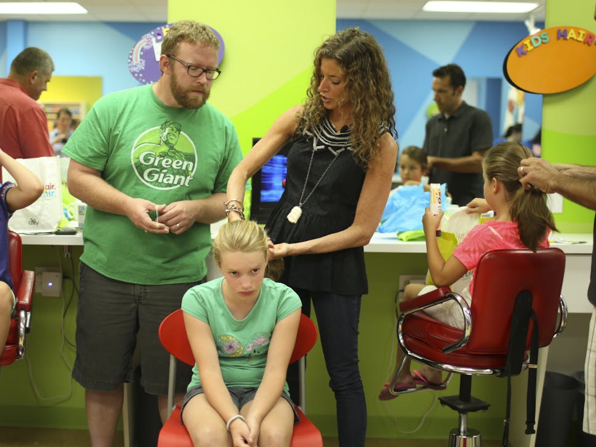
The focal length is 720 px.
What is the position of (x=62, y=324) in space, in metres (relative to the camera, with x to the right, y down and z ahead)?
(-1.12, 0.48, 3.35)

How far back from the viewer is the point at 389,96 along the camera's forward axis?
7.51 ft

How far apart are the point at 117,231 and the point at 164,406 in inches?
26.5

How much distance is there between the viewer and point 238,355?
2.10 m

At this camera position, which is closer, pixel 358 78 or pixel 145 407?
pixel 358 78

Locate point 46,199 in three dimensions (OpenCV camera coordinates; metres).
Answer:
(-1.06, -0.10, 2.96)

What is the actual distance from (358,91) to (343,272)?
582mm

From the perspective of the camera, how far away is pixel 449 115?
376 cm

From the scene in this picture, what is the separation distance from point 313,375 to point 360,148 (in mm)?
1485

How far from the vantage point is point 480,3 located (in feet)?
11.6

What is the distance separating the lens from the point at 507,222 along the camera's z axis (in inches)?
91.6

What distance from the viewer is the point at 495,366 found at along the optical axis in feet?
7.37

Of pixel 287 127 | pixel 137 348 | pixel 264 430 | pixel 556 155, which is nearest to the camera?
pixel 264 430

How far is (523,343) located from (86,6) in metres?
2.65

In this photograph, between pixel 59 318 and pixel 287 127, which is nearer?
pixel 287 127

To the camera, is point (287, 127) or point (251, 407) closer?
point (251, 407)

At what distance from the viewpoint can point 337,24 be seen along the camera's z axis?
3.46 meters

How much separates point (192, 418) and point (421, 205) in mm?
1754

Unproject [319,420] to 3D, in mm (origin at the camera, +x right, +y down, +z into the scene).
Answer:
(103, 936, 3418)

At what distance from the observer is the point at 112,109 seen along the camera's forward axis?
8.06 feet

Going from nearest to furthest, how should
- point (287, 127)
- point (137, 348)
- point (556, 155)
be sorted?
1. point (287, 127)
2. point (137, 348)
3. point (556, 155)

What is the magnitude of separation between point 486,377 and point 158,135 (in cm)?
200

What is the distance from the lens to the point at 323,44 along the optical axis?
2.25m
